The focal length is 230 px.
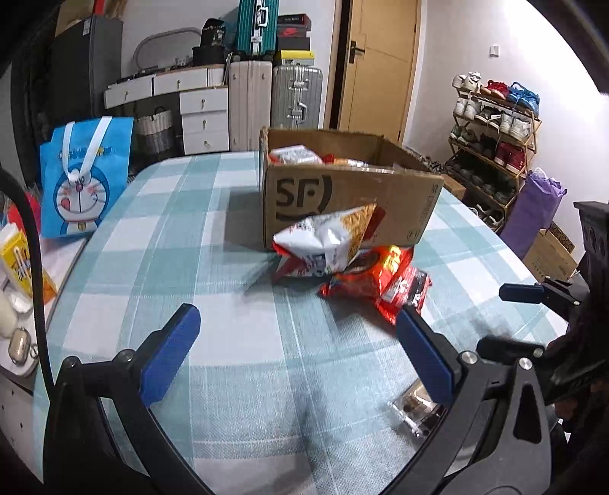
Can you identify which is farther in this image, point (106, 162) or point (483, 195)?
point (483, 195)

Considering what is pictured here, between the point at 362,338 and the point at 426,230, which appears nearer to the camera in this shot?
the point at 362,338

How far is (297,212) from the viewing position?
0.898ft

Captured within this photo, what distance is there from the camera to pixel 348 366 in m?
0.20

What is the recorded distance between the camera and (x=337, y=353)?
0.21 meters

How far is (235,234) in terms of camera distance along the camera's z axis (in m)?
0.34

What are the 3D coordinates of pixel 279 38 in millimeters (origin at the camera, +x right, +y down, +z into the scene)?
(-166, -1875, 1580)

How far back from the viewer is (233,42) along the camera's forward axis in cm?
150.5

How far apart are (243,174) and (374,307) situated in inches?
15.94

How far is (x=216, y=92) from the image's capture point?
5.325 ft

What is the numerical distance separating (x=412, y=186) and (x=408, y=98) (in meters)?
3.25

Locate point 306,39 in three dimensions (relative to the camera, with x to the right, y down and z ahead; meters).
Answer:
(0.085, -1.917, 1.642)

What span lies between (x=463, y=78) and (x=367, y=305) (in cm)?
247.9

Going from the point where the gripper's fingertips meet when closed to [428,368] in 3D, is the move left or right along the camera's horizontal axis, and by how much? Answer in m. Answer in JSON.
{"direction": "right", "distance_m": 0.051}

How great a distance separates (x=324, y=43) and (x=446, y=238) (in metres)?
2.83

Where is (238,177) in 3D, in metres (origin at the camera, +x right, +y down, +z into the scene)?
(-0.132, -0.137, 0.495)

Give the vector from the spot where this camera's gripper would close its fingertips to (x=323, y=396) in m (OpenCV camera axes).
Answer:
(0.023, 0.104, 0.042)

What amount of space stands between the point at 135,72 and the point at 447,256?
2883 millimetres

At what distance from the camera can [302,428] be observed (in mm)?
148

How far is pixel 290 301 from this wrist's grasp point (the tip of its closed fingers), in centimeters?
12.9

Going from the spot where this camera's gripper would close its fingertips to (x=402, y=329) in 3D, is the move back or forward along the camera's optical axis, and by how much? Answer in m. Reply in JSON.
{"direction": "back", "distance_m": 0.031}

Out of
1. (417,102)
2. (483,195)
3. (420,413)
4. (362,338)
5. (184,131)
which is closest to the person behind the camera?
(420,413)

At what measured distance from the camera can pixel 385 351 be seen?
0.21 metres

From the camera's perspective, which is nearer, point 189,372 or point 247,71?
point 189,372

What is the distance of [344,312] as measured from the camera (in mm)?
246

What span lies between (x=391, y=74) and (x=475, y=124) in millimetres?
1355

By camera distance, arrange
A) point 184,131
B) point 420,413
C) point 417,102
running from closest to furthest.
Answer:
1. point 420,413
2. point 184,131
3. point 417,102
